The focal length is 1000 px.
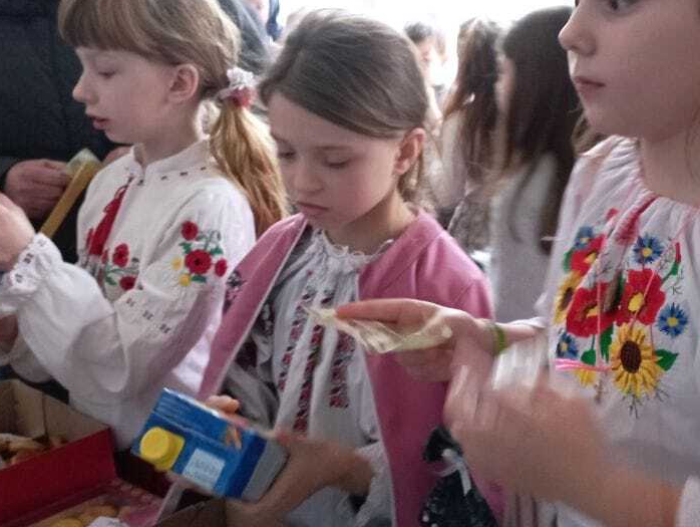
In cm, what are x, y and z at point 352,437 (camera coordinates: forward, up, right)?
(135, -23, 0)

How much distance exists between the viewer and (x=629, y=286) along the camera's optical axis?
93cm

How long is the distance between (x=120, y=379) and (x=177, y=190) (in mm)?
304

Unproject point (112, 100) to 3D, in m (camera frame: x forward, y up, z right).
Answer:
(1.61, 0.25, -0.37)

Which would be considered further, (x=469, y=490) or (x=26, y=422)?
(x=26, y=422)

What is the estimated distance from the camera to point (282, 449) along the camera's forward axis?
1.15 m

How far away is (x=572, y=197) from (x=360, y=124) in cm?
32

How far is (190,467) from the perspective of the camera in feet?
3.64

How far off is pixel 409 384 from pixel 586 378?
36 cm

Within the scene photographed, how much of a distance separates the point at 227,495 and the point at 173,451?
0.08m

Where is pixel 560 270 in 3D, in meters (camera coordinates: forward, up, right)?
(1.09, -0.01, 0.23)

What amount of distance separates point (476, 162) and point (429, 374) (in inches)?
48.1

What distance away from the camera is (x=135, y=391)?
5.15 feet

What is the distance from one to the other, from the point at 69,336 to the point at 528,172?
89 centimetres

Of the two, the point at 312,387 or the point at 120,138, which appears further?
the point at 120,138

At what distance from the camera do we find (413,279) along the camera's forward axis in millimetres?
1323

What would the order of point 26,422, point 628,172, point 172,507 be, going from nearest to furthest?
point 628,172 → point 172,507 → point 26,422

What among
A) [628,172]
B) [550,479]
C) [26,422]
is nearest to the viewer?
[550,479]

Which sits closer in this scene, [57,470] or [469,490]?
[469,490]

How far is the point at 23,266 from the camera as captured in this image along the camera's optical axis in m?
1.45

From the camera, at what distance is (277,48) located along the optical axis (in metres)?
1.52

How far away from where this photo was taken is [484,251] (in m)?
2.34

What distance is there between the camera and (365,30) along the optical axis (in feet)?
4.56
